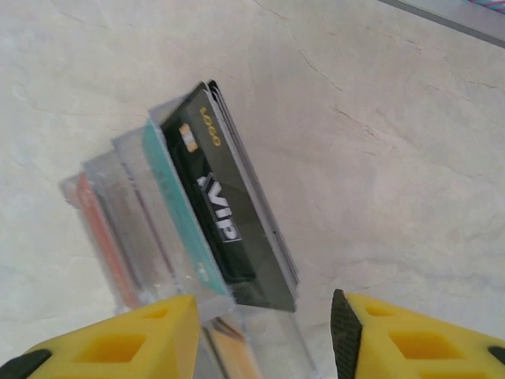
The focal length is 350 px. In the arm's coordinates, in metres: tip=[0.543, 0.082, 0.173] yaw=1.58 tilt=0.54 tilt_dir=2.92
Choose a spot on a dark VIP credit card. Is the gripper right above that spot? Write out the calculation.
Dark VIP credit card: pixel (262, 281)
Going straight down, the gripper lands at: (250, 278)
Offset right in the picture ≈ 0.005 m
Offset up in the picture ≈ -0.001 m
Picture right, in the arm's axes = (cos(yaw), sin(yaw)) = (cos(1.58), sin(1.58)) = (-0.009, 1.000)
Picture up, in the arm's axes = (-sin(yaw), cos(yaw)) = (-1.000, -0.009)
Move = offset right × picture right + offset up × picture up = 0.005 × (-0.009, 1.000) + (-0.001) × (-1.000, -0.009) = (0.001, 0.005) m
Goal = tip + move = (0.543, 0.082) + (0.001, 0.005) = (0.544, 0.087) m
Length of the move = √(0.001² + 0.005²) = 0.005 m
Lined up (within 0.02 m)? 0.005 < 0.02, so yes
